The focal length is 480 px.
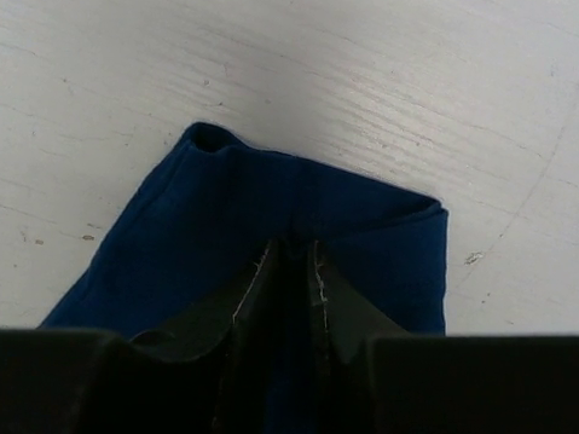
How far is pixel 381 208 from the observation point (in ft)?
0.483

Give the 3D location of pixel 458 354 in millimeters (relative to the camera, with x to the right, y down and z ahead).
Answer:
(12, 10, 34)

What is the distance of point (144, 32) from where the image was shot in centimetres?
13.6

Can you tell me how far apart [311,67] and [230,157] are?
0.118 ft

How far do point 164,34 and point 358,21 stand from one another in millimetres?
56

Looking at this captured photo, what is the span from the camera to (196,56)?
0.138 meters

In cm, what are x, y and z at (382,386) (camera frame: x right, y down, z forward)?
(0.7, 1.2, 3.4)

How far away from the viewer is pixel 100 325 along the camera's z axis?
15.5cm

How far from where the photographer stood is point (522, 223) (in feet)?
0.497

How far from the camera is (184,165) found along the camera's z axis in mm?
141

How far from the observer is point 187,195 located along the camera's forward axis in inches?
5.66

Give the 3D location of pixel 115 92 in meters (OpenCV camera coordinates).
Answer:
(-0.051, -0.037, 0.140)

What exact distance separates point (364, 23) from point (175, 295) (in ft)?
0.333

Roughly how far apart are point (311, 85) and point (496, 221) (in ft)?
0.244

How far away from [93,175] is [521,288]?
143 mm

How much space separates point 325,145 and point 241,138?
0.085ft

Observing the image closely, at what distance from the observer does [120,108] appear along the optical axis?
141 mm

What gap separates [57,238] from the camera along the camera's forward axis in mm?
151

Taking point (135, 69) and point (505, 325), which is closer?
point (135, 69)
